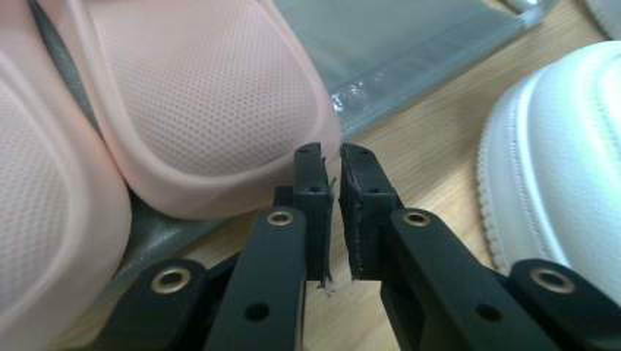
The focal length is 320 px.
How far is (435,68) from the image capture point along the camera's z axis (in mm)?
186

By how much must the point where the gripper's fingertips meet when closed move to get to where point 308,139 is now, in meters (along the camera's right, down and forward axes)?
(-0.006, -0.008, 0.005)

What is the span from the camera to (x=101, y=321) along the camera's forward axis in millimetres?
109

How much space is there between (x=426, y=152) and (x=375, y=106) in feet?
0.117

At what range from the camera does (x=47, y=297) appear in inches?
3.32

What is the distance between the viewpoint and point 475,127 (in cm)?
17.4

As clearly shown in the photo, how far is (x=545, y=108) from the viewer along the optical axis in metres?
0.125

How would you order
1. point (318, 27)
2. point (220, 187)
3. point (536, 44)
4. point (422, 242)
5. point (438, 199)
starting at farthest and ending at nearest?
1. point (536, 44)
2. point (318, 27)
3. point (438, 199)
4. point (220, 187)
5. point (422, 242)

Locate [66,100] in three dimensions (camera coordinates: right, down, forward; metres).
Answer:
(-0.091, -0.028, 0.117)

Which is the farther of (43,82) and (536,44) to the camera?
(536,44)

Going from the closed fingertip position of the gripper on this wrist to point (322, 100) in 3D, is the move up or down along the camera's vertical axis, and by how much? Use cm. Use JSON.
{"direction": "up", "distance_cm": 2.4}

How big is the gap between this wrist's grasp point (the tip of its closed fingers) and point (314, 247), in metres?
0.037

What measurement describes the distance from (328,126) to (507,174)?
0.079 metres

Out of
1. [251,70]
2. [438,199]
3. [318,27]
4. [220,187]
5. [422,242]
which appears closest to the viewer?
[422,242]

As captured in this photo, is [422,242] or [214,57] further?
[214,57]

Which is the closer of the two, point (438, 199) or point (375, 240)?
point (375, 240)

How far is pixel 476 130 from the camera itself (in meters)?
0.173

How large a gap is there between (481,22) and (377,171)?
0.191 metres

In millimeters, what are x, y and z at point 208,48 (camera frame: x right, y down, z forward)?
(-42, -53, 132)

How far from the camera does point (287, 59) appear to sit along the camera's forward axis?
5.24 inches

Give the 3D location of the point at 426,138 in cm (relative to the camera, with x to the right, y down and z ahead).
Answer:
(6.1, -2.0, 16.6)

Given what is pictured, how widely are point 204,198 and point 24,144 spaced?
2.37 inches

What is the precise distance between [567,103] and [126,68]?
0.169m

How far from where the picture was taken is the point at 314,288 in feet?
0.406

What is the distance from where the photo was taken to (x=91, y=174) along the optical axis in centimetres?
10.2

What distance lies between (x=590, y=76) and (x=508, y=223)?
0.208 feet

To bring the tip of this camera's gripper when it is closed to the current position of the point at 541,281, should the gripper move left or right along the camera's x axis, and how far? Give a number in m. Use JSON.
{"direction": "right", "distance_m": 0.036}
